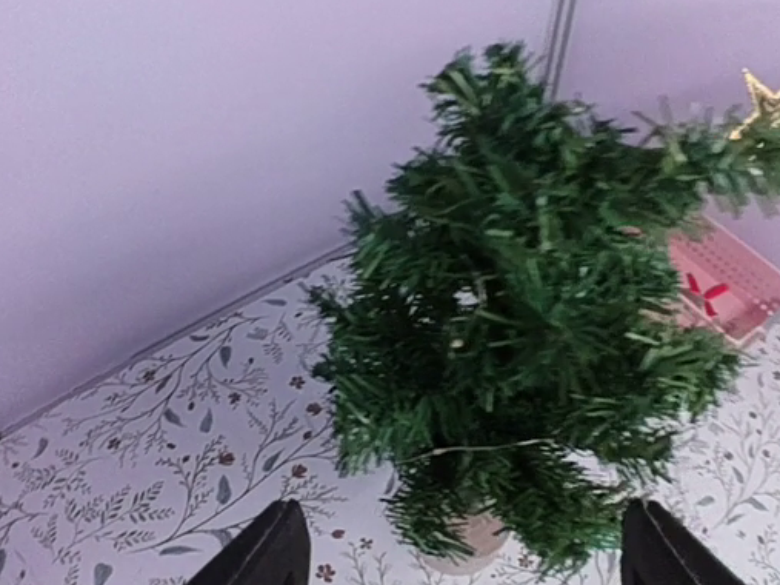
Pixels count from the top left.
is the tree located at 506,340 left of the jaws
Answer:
No
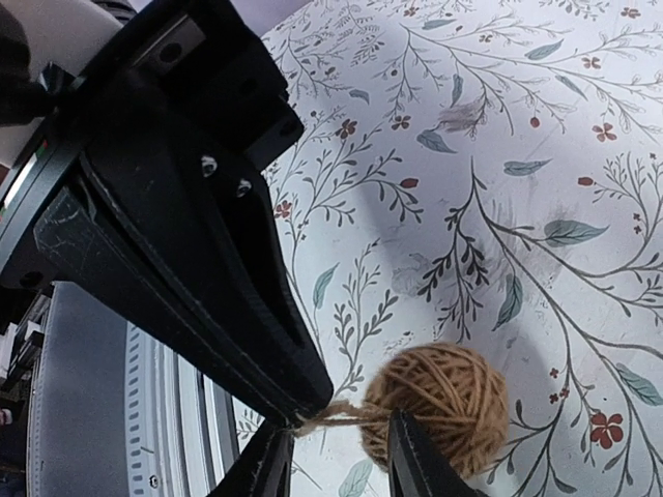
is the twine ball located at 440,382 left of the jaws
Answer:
No
